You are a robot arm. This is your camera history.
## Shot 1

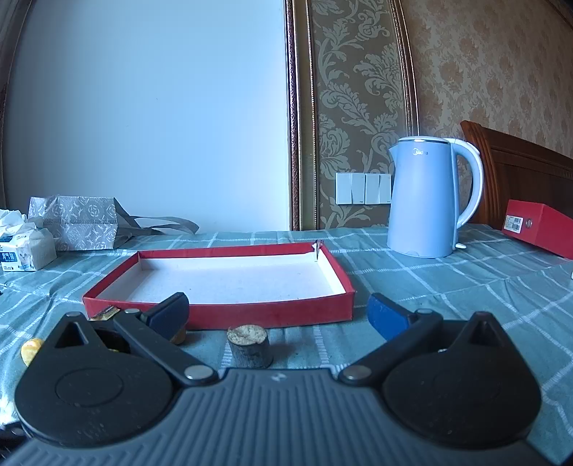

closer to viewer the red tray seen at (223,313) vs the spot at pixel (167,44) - The red tray seen at (223,313)
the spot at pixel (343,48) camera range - 65.4 cm
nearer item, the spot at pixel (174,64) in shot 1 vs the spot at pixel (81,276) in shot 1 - The spot at pixel (81,276) in shot 1
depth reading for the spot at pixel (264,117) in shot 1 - 74.0 cm
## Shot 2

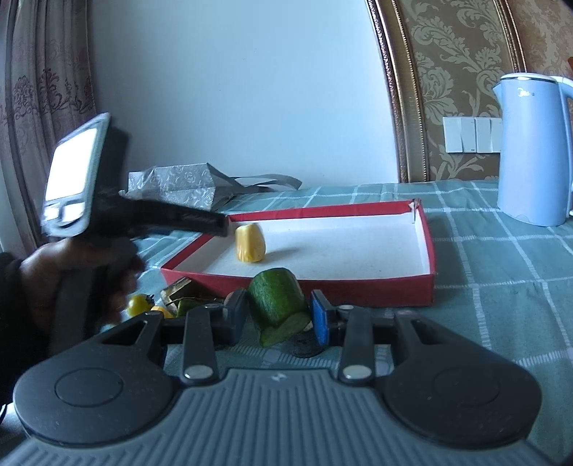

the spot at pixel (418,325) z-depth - 7.9 cm
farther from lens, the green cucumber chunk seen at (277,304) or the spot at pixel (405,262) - The spot at pixel (405,262)
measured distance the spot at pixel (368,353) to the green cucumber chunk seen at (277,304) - 6.3 cm
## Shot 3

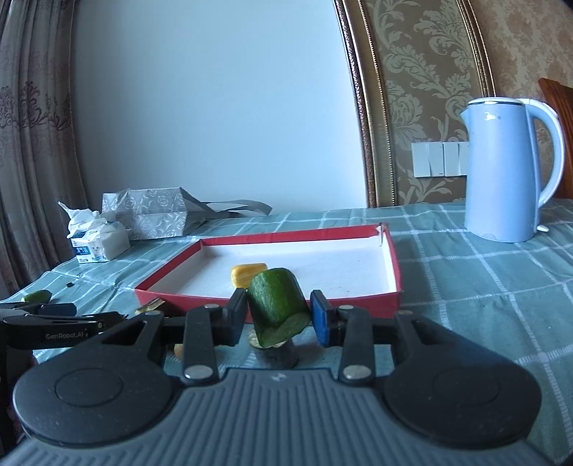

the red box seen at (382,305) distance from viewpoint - 22.8 cm
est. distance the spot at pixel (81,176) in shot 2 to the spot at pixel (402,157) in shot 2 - 64.1 cm
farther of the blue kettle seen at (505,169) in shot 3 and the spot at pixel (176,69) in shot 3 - The spot at pixel (176,69) in shot 3
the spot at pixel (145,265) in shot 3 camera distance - 47.1 cm
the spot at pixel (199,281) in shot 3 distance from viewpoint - 38.0 cm
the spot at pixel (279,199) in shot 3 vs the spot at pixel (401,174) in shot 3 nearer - The spot at pixel (401,174) in shot 3
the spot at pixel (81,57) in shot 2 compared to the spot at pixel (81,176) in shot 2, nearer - The spot at pixel (81,176) in shot 2
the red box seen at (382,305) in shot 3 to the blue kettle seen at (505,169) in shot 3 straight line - 31.3 cm
